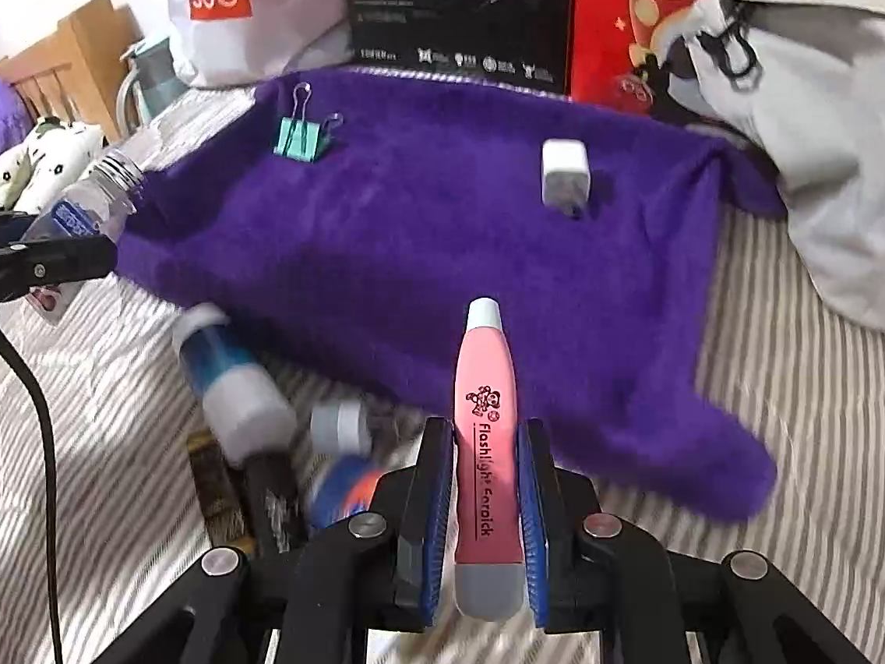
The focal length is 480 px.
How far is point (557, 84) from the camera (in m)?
0.353
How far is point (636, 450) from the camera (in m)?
0.147
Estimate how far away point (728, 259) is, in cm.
24.7
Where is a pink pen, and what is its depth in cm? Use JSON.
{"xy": [490, 580], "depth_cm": 9.7}
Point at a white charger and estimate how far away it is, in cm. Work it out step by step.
Location: (563, 158)
Opposite edges: (542, 177), (590, 177)
Size in the image = 590 - 542 = 48 px
True size: about 2.7 cm
Distance from the camera = focal length * true size / size in the image = 480 * 2.7 / 48 = 27.0 cm
